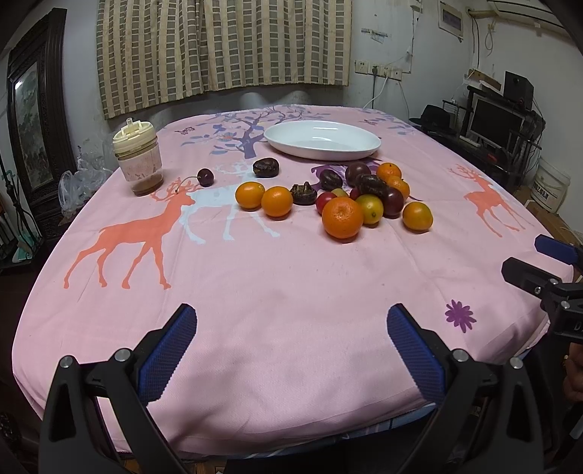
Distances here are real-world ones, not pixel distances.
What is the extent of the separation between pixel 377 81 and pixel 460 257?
4.633 feet

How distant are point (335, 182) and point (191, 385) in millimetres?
303

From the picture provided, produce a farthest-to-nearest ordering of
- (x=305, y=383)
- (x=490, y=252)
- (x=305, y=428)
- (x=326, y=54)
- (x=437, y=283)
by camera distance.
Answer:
(x=326, y=54), (x=490, y=252), (x=437, y=283), (x=305, y=383), (x=305, y=428)

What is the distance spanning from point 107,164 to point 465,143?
2036 mm

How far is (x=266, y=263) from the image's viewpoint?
0.228 meters

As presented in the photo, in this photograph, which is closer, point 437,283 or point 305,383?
point 305,383

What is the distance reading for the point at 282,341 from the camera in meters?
0.159

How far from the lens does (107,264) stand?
219 millimetres

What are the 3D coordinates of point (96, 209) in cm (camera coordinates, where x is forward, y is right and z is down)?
(31.2, -35.7, -5.2)

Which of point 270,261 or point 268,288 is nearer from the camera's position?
point 268,288

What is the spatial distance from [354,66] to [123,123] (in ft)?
4.763

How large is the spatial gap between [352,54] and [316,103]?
0.405 m

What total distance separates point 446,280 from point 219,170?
1.283ft

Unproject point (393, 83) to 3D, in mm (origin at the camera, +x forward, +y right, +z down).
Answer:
(1164, 665, -1002)

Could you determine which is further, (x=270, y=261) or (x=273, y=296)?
(x=270, y=261)

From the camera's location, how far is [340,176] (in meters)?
0.377

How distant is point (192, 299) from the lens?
0.192 meters

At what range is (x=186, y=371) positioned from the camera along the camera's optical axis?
5.31 inches

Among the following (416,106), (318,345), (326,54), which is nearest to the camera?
(318,345)

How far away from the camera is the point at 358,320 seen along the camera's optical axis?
0.171 m

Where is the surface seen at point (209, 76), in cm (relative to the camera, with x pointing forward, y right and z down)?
(90.1, -40.2, -79.9)

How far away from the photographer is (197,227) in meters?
0.274

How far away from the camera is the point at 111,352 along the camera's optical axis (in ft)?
0.452
